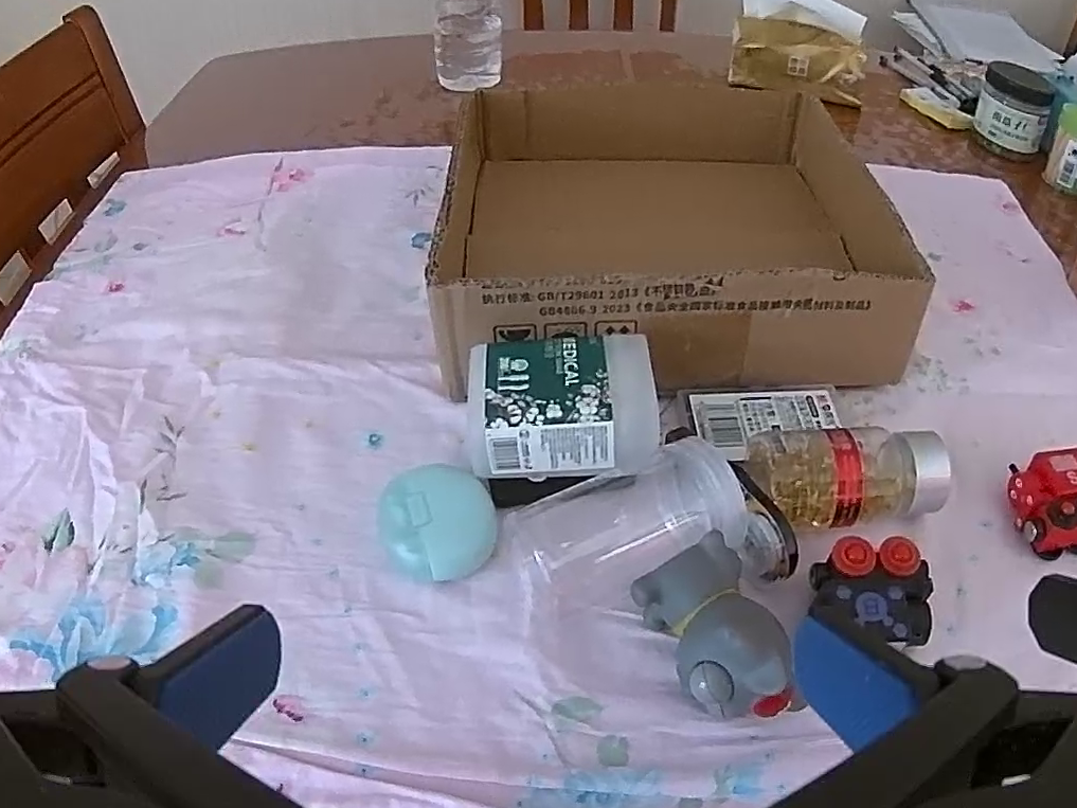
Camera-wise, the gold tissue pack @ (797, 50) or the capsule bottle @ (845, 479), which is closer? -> The capsule bottle
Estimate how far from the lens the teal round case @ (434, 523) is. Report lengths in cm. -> 33.3 cm
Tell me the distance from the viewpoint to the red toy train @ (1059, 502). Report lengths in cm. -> 32.5 cm
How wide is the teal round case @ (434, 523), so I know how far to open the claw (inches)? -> 2.1 in
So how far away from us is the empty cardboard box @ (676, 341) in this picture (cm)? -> 38.0 cm
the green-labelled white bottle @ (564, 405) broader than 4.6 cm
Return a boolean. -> True
